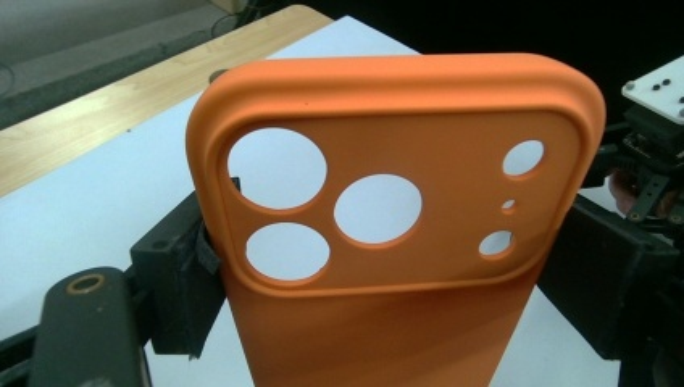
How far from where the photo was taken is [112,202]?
0.308m

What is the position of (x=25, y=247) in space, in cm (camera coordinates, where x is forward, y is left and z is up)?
(27.2, 24.7, -4.3)

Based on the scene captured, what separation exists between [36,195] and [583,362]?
487 millimetres

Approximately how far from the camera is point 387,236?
1.099ft

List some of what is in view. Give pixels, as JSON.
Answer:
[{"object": "case", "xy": [387, 145]}]

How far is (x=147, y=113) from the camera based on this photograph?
1.329ft

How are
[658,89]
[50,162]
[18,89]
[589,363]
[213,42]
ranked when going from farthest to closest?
[18,89], [213,42], [50,162], [589,363], [658,89]

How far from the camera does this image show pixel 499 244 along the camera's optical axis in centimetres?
34.8

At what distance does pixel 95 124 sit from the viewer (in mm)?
382

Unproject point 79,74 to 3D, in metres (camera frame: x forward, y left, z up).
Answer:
(1.363, 1.025, 0.464)

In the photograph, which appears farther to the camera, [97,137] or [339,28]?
[339,28]

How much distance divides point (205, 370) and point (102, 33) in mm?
1823

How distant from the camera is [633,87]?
26.5cm

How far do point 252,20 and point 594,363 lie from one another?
63.38 inches

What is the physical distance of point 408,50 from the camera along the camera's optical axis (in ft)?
1.784

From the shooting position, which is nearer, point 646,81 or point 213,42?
point 646,81

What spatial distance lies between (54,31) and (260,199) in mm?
1781

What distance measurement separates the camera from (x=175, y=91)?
17.14 inches
